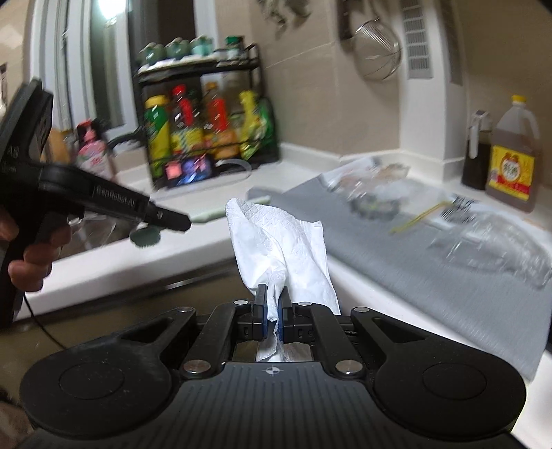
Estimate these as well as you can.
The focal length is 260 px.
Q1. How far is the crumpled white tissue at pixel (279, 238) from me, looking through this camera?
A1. about 18.2 cm

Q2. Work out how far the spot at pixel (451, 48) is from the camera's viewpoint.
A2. about 40.9 cm

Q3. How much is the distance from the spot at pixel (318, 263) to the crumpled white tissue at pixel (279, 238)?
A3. about 3.5 cm

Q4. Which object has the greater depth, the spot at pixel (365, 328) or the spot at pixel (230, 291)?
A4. the spot at pixel (230, 291)

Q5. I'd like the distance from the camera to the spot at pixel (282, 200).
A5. about 42.4 cm

